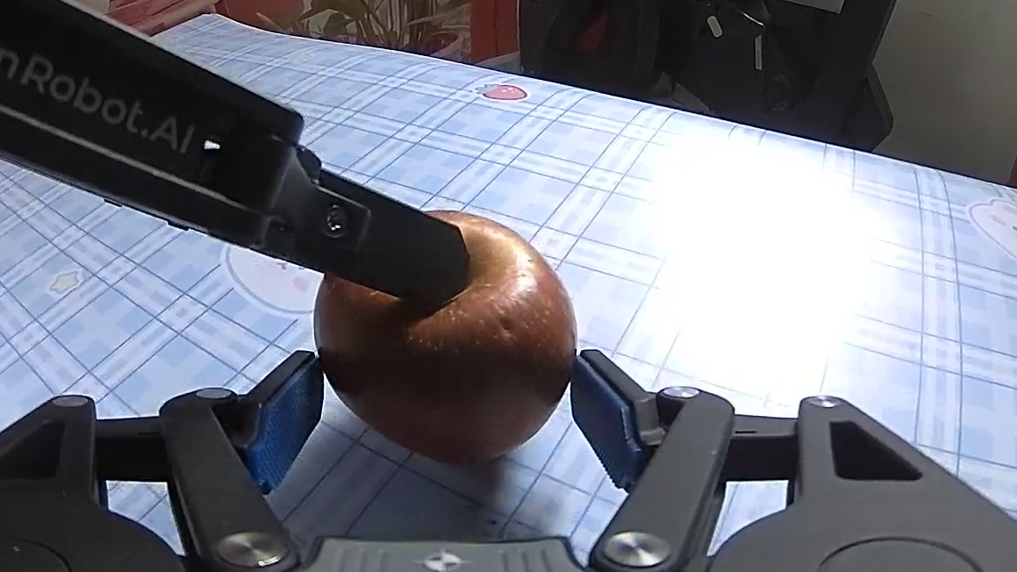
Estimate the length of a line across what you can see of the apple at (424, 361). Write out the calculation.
Real size ≈ 5.1 cm
Opposite edges: (349, 408), (559, 278)
Apparent size = √((559 - 349)² + (408 - 278)²) = 247 px
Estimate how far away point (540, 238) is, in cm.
25.2
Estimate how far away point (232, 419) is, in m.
0.090
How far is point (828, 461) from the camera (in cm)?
6.6
